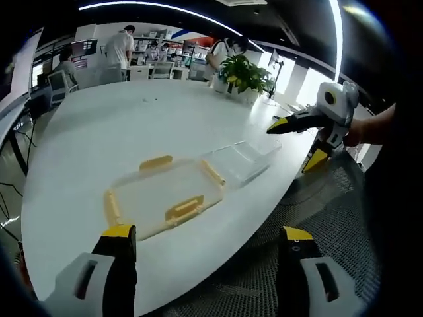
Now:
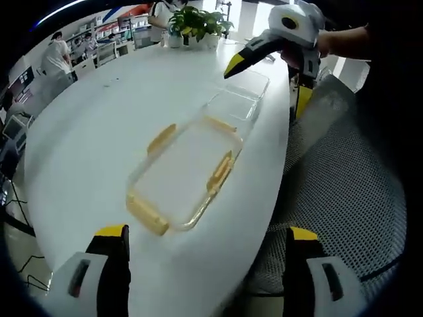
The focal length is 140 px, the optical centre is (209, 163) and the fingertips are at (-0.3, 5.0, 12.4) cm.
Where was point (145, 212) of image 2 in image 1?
[112, 209]
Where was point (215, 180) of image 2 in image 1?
[175, 214]
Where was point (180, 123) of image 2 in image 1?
[180, 158]
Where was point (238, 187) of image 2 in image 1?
[197, 230]
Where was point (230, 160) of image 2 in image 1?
[200, 205]
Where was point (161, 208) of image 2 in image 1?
[125, 213]
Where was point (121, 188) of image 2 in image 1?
[105, 184]
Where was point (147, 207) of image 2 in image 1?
[115, 206]
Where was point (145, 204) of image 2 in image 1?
[116, 204]
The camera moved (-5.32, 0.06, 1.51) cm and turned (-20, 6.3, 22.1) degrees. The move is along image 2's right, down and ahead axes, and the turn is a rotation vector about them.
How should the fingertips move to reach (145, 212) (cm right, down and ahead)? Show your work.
In image 1: (112, 209)
Lens distortion: too large to triangulate
Estimated depth ~ 13.9 cm
Right of the camera ~ -7.2 cm
Down from the camera ~ 5.6 cm
From the fingertips = (right, down, depth) - fingertips = (-7.2, 5.6, 13.9) - (-0.3, 5.0, 12.4) = (-6.9, 0.6, 1.5) cm
Is that point where the fingertips would close? no
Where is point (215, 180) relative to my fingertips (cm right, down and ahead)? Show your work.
In image 1: (175, 214)
Lens distortion: small
Without the rotation = (175, 214) rotated by (20, -6.3, -22.1) degrees = (174, 176)
Parallax in x = 174 - 215 = -41 px
Pixels from centre = 174 - 209 = -35 px
Depth = (focal length * move right - pixels from centre * move ahead) / parallax = (140 * (-5.32) - (-35) * 1.51) / (-41) = (-744.8 - (-52.85)) / (-41) = -691.95 / (-41) = 16.9 cm
Right of the camera = (x - centre x) * depth / focal length = (215 - 209) * 16.9 / 140 = 0.7 cm
Down from the camera = (y - centre y) * depth / focal length = (180 - 163) * 16.9 / 140 = 2.1 cm
From the fingertips = (right, down, depth) - fingertips = (0.7, 2.1, 16.9) - (-0.3, 5.0, 12.4) = (1.0, -2.9, 4.5) cm
Is that point where the fingertips would close? no
